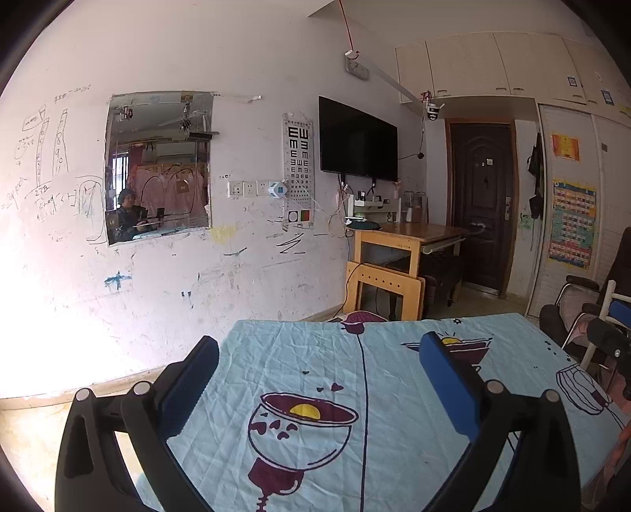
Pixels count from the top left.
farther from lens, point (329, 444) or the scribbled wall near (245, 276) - the scribbled wall near (245, 276)
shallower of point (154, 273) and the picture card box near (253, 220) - can't see any picture card box
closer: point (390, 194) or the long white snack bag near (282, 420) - no long white snack bag in view
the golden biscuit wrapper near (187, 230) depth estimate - no golden biscuit wrapper in this image
